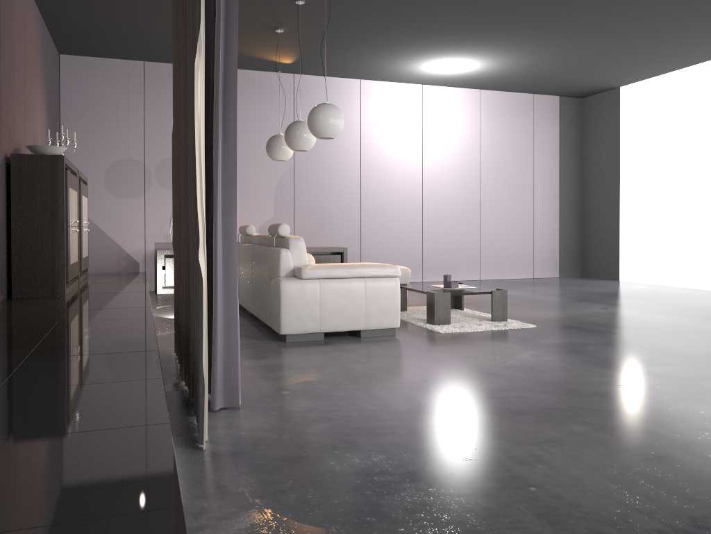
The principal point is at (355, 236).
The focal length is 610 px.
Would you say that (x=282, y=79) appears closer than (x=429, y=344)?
No

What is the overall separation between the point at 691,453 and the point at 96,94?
7654 millimetres

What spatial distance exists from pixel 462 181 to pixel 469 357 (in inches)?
237

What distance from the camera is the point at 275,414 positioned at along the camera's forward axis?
2.69m

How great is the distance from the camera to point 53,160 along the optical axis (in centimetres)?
465

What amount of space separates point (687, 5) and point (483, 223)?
4393mm

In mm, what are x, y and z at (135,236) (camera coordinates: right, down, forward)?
(-2860, 2, 8004)

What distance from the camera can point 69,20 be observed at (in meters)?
6.45

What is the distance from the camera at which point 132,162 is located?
26.2ft

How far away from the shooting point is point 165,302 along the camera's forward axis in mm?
6809

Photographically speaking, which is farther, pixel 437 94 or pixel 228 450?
pixel 437 94

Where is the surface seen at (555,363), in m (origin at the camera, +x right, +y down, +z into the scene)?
(1.20, 0.76, 3.70)

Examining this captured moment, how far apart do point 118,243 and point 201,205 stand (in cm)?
621

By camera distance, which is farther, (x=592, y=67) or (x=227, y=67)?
(x=592, y=67)

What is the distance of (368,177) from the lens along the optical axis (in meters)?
9.07

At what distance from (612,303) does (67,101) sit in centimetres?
691

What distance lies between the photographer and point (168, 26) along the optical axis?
6.63 metres

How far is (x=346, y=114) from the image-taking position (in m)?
8.94

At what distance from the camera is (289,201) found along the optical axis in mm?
8670

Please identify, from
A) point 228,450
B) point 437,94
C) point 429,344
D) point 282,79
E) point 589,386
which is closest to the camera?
point 228,450

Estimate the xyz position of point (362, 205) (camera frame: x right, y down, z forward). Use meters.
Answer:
(0.11, -0.46, 9.04)

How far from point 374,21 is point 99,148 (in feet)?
12.8

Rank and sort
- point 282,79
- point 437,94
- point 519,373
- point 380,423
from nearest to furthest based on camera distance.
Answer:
point 380,423 → point 519,373 → point 282,79 → point 437,94
